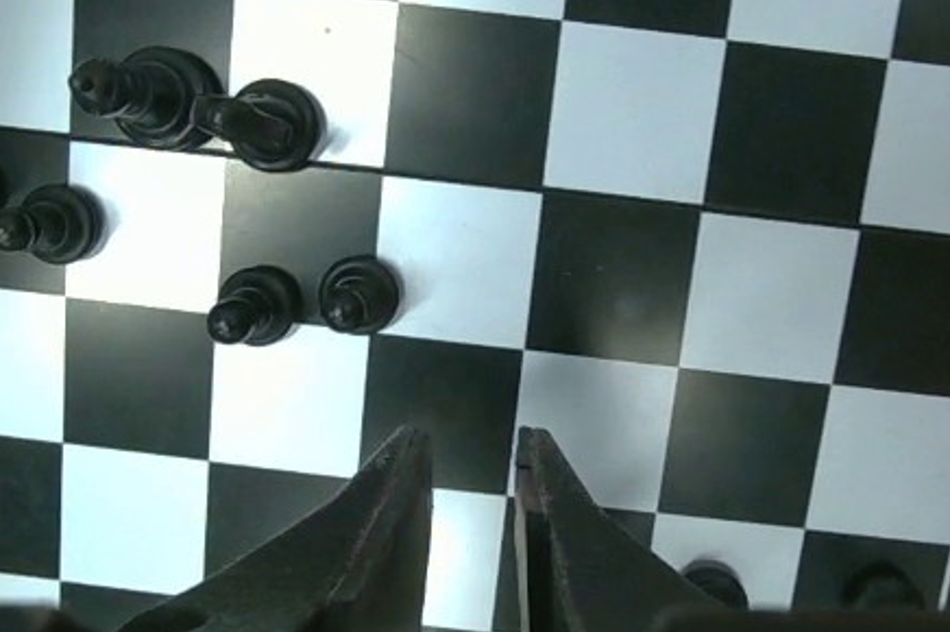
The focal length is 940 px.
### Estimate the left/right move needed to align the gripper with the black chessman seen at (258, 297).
left: 43 millimetres

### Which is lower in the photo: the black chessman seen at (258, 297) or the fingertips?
the fingertips

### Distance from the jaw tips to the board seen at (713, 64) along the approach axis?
72 millimetres

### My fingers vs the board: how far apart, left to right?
right: 44 millimetres

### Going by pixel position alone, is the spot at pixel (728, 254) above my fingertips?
yes

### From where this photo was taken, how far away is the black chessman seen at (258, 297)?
180 millimetres

